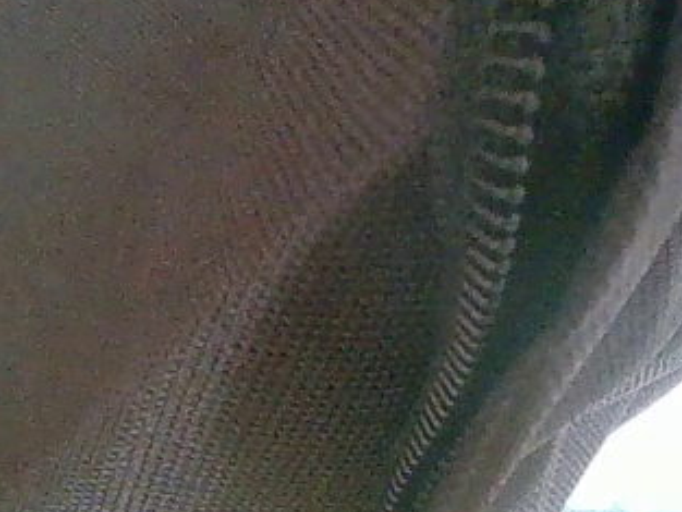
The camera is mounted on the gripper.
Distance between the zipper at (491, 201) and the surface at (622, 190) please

12mm

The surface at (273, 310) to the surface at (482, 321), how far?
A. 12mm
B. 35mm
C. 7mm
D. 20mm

B.

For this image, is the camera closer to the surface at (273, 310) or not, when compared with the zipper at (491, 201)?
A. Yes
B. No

B.

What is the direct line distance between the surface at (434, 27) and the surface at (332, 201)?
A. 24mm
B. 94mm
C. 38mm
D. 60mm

A.

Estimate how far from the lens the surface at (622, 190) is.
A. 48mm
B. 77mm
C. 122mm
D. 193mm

B.

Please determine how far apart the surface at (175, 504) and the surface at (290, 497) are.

20mm

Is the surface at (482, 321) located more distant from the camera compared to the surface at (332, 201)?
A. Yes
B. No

B.

